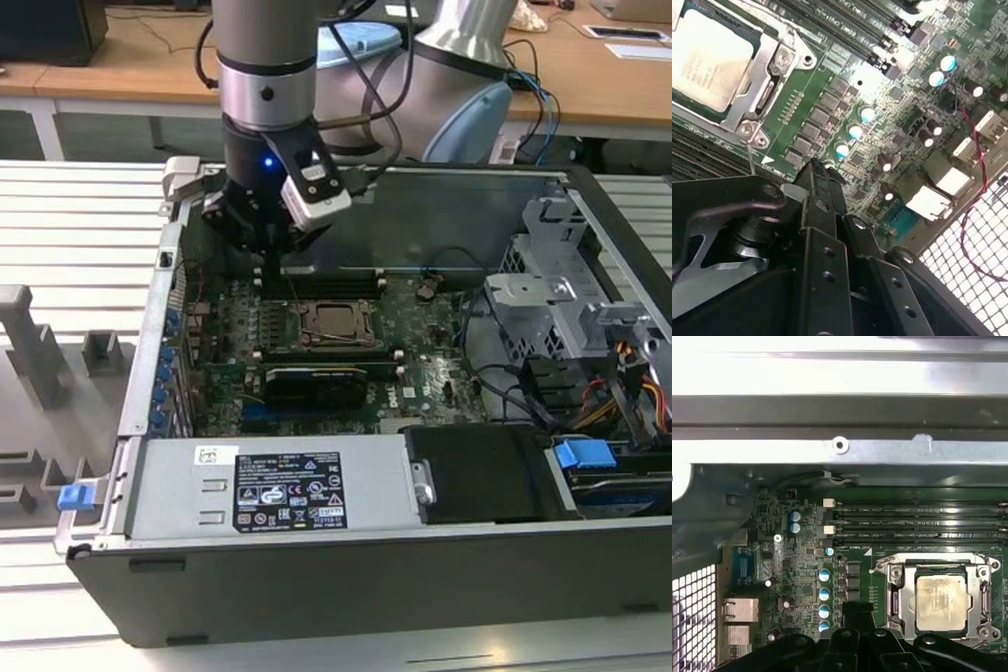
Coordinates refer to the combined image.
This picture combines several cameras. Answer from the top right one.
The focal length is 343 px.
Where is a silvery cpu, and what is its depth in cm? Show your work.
Pixel: (706, 59)
Edges: (687, 97), (726, 26)
Apparent span = √((726 - 687)² + (97 - 26)²) = 81 px
Real span ≈ 4.4 cm
Depth = focal length · real span / apparent span = 343 · 4.4 / 81 = 18.6 cm
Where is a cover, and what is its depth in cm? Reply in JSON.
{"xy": [767, 72], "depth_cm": 18.7}
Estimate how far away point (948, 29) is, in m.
0.180
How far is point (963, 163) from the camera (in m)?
0.200
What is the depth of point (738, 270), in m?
0.112
